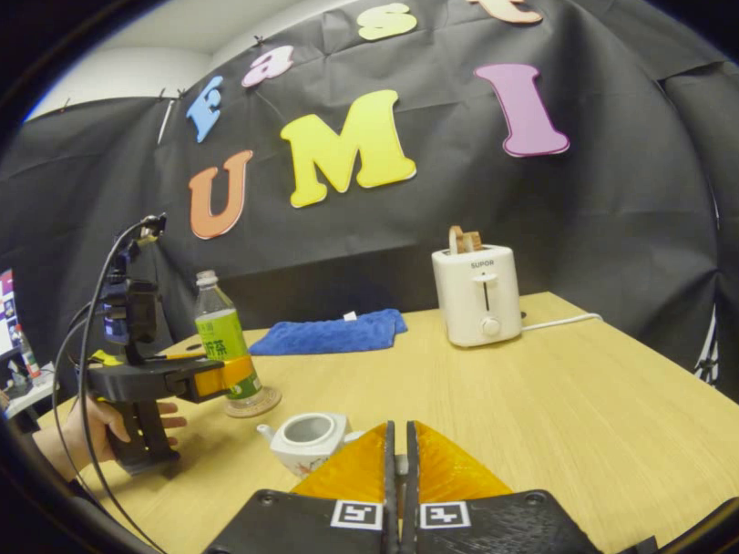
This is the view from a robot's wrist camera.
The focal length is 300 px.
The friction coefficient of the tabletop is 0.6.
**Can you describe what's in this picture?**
A hand-held gripper reaches towards a bottle on a wooden table that also holds a small teapot, a folded towel and a toaster, with another gripper in the foreground and large letters on a dark curtain behind.

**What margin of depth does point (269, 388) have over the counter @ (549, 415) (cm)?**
How much farther point (269, 388) is than the counter @ (549, 415) from the camera: 19.0 cm.

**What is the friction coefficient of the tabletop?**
0.6

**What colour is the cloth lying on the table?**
Blue

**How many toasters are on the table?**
There is one toaster on the table.

